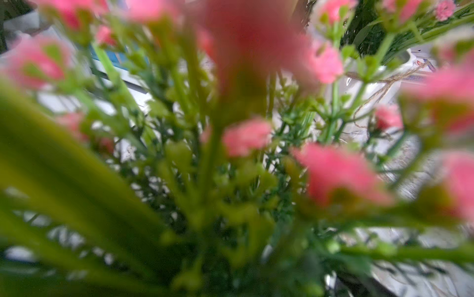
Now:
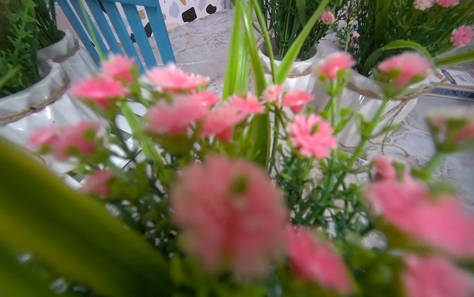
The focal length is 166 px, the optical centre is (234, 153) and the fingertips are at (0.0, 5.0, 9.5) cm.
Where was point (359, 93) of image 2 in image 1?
[347, 75]
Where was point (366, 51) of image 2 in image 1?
[354, 31]
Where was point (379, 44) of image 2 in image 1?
[366, 24]
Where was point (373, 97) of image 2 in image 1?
[360, 79]
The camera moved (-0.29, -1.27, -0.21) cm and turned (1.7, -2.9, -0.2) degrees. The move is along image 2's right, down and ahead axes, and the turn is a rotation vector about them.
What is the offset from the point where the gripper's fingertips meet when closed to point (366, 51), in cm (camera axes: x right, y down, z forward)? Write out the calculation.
Match in image 1: (354, 31)
Lens distortion: small, but non-square pixels can throw off triangulation
Depth ≈ 16.1 cm
Right of the camera ≈ 12.8 cm
Down from the camera ≈ -9.3 cm
From the fingertips = (right, down, depth) − fingertips = (12.8, -9.3, 16.1) − (0.0, 5.0, 9.5) = (12.8, -14.3, 6.6) cm
Between the fingers? no
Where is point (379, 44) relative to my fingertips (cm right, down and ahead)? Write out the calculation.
Match in image 1: (366, 24)
Lens distortion: small
Corrected for the turn = (366, 24) rotated by (-1.7, 2.9, 0.2) degrees = (377, 27)
Parallax in y = 27 − 44 = -17 px
Pixels from centre = 27 − 153 = -126 px
Depth = (focal length × move down − pixels from centre × move ahead) / parallax = (166 × (-1.27) − (-126) × (-0.21)) / (-17) = (-210.82 − 26.46) / (-17) = -237.28 / (-17) = 14.0 cm
Right of the camera ≈ 12.3 cm
Down from the camera ≈ -8.7 cm
From the fingertips = (right, down, depth) − fingertips = (12.3, -8.7, 14.0) − (0.0, 5.0, 9.5) = (12.3, -13.7, 4.5) cm
Between the fingers? no
